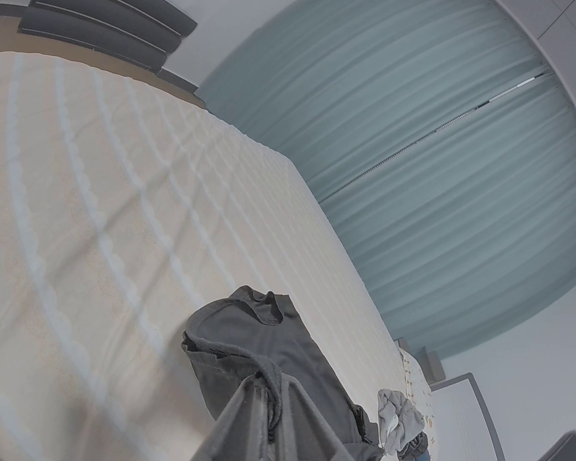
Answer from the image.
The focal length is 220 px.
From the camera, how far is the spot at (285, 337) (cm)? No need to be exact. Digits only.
34

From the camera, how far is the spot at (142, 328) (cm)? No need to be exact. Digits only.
17

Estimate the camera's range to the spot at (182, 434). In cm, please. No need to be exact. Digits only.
13

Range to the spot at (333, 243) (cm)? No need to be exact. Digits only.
115

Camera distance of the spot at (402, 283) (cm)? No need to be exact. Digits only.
152

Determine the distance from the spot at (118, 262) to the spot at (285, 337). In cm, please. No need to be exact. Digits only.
28

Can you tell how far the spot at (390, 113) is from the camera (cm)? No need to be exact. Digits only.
142

